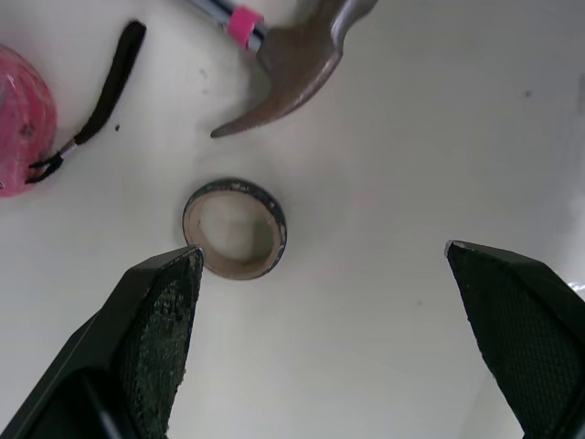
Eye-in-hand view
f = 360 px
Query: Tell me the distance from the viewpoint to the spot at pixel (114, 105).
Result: The spot at pixel (114, 105) is at a depth of 13.6 centimeters.
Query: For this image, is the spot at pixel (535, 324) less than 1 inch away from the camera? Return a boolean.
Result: False
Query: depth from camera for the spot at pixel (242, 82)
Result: The distance between the lens and the spot at pixel (242, 82) is 12.9 centimeters.
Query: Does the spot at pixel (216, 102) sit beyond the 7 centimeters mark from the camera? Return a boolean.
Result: True
